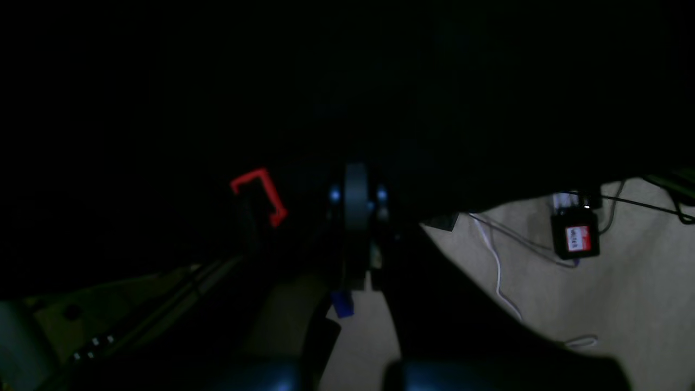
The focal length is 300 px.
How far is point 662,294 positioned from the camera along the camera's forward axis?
0.920 metres

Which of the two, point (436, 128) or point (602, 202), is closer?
point (436, 128)

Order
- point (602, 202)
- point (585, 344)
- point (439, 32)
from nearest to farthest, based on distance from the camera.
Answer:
point (439, 32), point (602, 202), point (585, 344)

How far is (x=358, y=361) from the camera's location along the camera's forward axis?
4.128ft

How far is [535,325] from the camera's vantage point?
3.433ft

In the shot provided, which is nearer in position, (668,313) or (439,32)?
(439,32)

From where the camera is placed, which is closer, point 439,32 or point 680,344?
point 439,32

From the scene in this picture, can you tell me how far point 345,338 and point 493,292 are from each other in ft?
2.034

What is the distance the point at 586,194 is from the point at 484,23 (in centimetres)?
88.4

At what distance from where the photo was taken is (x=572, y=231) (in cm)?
82.6

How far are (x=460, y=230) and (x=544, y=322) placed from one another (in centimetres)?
45.6

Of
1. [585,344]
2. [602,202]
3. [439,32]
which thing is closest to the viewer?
[439,32]

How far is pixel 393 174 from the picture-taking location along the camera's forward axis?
20.2 centimetres

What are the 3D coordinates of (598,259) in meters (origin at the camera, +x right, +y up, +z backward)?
(0.786, -0.195, -0.934)

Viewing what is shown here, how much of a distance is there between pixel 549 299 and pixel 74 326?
2.153 metres

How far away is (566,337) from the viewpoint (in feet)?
3.391

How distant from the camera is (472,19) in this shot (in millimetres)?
167

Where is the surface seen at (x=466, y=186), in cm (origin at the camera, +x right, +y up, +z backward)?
(7.5, 0.8, -19.4)

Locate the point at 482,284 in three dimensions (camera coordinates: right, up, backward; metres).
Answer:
(0.461, -0.305, -1.045)

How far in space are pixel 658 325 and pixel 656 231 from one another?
0.340 meters

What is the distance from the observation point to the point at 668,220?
0.858m

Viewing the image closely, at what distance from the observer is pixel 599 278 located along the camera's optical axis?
3.116 ft

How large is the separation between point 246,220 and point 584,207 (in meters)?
0.960
